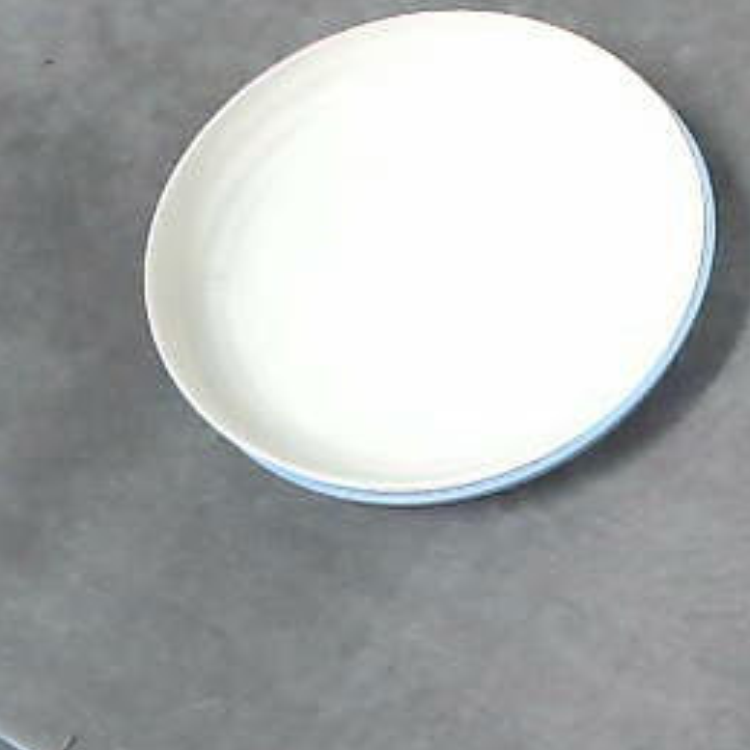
For a 90mm opening, is the blue plate near x=661, y=354 narrow enough? Write 1 for yes and 0 for no. 0
For a 300mm opening, is the white plate near x=427, y=247 narrow enough? Write 1 for yes and 0 for no. 1
Depth reading at the blue plate near x=661, y=354 in millimetres? No need to be exact. 441mm
